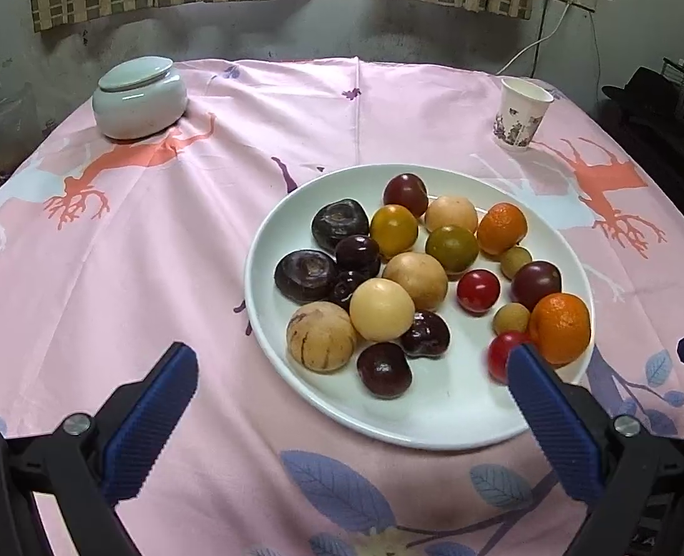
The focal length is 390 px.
<question>how far away is the white plate seen at <451, 410> from the camera in this shot
I need it in m. Use a full sentence.</question>
<answer>The scene depth at the white plate seen at <451, 410> is 0.220 metres.</answer>
<question>Is the paper cup seen at <521, 114> located more distant from the camera compared to point <437, 520>? Yes or no?</question>
<answer>Yes</answer>
<question>Less than 0.19 metres between the lens and the pale green lidded jar seen at <140, 97>? Yes or no?</question>
<answer>No</answer>
<question>Which of these is closer to the viewer: point <234, 282> or point <437, 419>? Use a full sentence.</question>
<answer>Point <234, 282> and point <437, 419> differ in depth, and the closer of them is point <437, 419>.</answer>
<question>depth from camera for point <311, 106>
I need it in m. Tell me briefly.</question>
<answer>Along the camera's viewing axis, point <311, 106> is 0.490 metres out.</answer>
<question>Say the depth of point <168, 196>. I need it in m. Tell me briefly.</question>
<answer>The depth of point <168, 196> is 0.349 metres.</answer>
<question>What's the z-distance of point <657, 286> from the camera (m)? Tell me briefly.</question>
<answer>From the lens, point <657, 286> is about 0.287 metres away.</answer>
<question>What's the camera depth reading for point <665, 203> (m)? Use a full sentence.</question>
<answer>From the viewpoint of this photo, point <665, 203> is 0.377 metres away.</answer>
